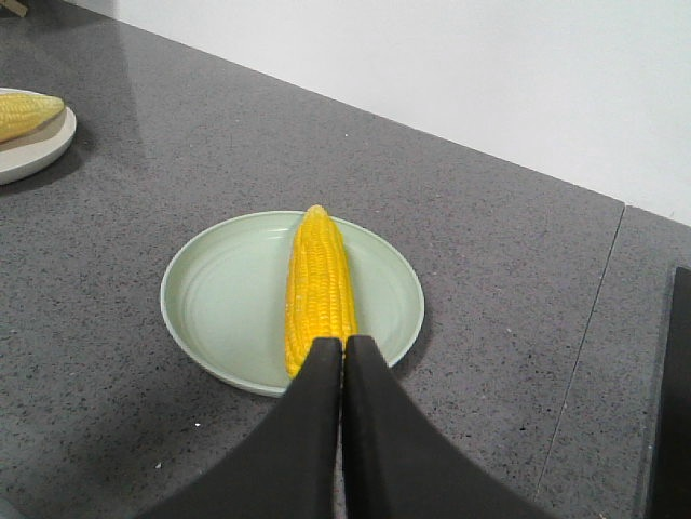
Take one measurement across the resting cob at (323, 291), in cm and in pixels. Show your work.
True size ≈ 4.7 cm
Edges: (286, 291), (352, 291)
Size in the image = 352 - 286 = 66 px
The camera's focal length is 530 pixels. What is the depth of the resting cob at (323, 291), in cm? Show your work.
Depth = focal length * true size / size in the image = 530 * 4.7 / 66 = 37.7 cm
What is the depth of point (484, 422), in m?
0.34
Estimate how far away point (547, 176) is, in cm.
62.2
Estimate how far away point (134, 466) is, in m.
0.29
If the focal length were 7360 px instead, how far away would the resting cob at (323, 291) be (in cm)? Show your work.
Depth = focal length * true size / size in the image = 7360 * 4.7 / 66 = 524.1 cm
